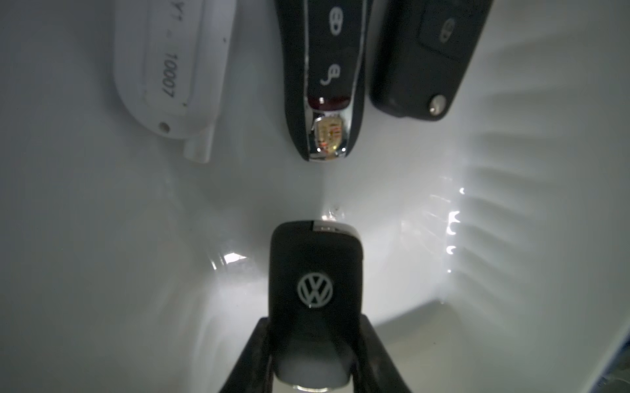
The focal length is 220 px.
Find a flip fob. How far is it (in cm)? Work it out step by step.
Pixel: (426, 57)
Opposite edges: (374, 40), (469, 64)
Apparent size = sqrt((469 - 374)^2 + (64 - 40)^2) = 98 px
Physical size: about 3.5 cm
Distance = focal length * physical size / apparent size = 220 * 3.5 / 98 = 7.9 cm
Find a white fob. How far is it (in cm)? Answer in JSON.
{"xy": [170, 75], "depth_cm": 7.2}
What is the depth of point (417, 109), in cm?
8.5
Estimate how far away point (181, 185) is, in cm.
9.4
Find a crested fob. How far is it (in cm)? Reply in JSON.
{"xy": [327, 84], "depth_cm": 7.6}
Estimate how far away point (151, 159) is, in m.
0.087
